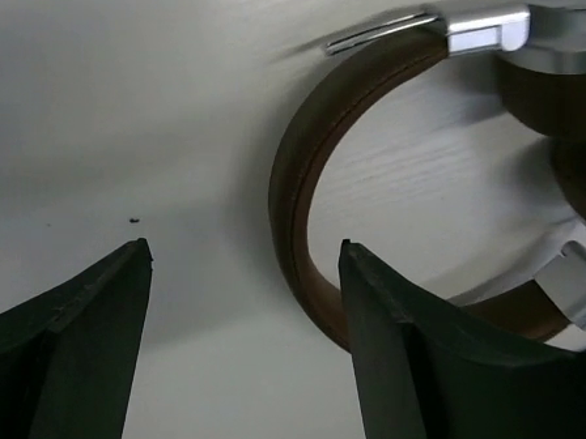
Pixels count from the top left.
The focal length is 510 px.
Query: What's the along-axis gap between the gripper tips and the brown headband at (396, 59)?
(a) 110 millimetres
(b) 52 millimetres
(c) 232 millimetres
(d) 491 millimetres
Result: b
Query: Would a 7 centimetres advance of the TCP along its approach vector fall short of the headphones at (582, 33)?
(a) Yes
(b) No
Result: b
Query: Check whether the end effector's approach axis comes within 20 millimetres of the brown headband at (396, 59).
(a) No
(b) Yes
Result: a
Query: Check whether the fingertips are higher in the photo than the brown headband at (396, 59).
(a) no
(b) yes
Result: a
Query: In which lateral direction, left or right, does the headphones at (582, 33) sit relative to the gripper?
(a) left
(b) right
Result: b
